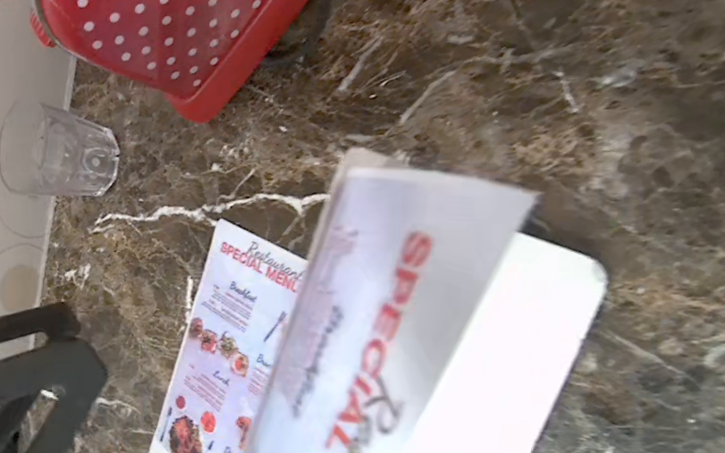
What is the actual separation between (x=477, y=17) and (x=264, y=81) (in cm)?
15.6

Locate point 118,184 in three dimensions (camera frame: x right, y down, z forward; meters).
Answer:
(-0.233, -0.039, 0.544)

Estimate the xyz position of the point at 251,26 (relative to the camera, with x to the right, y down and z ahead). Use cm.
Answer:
(-8.2, -13.4, 43.7)

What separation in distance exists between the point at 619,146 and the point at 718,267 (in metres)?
0.070

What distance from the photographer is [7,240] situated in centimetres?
61.9

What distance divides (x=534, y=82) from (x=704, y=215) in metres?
0.104

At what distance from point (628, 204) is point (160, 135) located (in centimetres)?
35.6

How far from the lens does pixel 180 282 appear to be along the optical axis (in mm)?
496

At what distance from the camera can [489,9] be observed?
401 mm

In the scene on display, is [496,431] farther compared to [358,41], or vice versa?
[358,41]

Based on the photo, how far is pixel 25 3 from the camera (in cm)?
60.2

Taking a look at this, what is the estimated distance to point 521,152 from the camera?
0.385 m

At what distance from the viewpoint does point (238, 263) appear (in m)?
0.466

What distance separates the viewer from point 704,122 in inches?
13.74

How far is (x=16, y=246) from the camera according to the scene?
2.071 ft

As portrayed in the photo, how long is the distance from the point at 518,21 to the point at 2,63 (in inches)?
20.16

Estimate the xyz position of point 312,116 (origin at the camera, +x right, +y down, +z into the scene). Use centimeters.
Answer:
(-4.0, -7.4, 44.9)

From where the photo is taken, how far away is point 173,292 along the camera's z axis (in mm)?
500
